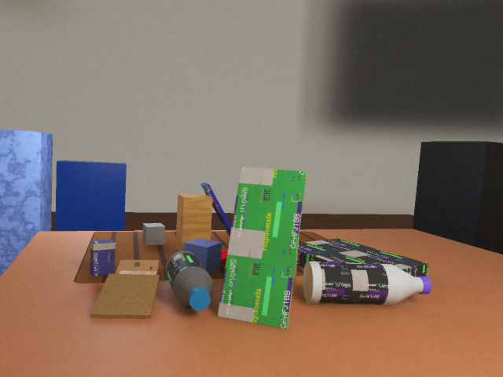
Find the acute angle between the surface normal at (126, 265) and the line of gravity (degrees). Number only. 0
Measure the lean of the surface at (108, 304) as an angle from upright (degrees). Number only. 76
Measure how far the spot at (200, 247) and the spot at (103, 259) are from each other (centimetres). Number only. 18.0
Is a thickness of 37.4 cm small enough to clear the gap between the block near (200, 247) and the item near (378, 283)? no
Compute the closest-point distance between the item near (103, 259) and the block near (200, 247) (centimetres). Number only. 13.1
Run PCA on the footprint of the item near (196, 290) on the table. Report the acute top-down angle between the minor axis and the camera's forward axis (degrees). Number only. 71
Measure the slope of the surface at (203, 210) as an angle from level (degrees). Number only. 90
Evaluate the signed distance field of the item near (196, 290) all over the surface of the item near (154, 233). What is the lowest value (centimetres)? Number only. 28.9
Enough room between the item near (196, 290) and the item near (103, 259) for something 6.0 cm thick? yes
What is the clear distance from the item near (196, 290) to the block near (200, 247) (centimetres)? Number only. 5.0
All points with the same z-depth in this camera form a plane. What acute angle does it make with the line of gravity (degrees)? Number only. 5
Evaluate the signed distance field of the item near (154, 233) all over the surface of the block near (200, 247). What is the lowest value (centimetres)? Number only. 18.1
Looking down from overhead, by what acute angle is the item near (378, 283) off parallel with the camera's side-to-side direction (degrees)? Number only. 6
